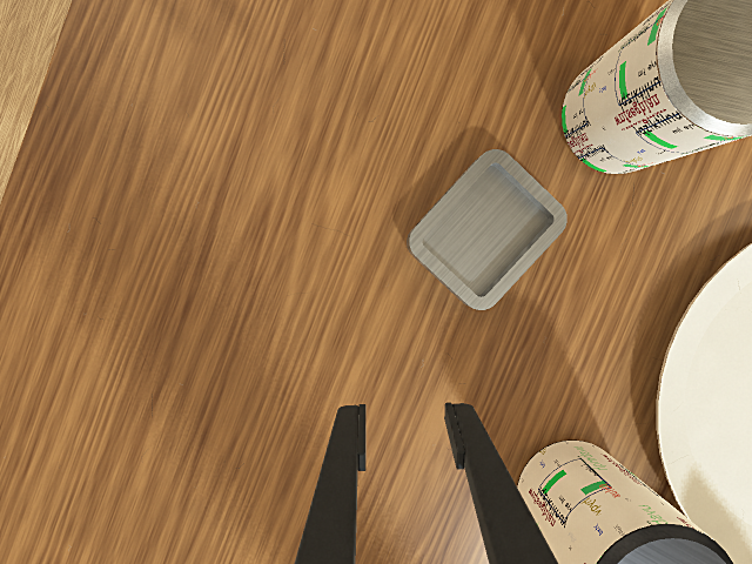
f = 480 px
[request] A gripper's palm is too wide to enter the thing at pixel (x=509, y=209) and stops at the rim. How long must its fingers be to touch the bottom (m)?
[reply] 0.010 m
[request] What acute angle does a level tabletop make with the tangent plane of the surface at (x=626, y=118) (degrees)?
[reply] 90°
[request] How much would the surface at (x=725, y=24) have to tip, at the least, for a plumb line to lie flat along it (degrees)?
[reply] 90°
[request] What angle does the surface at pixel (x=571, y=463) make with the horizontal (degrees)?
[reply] 90°
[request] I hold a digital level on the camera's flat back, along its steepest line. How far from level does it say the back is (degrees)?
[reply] 4°
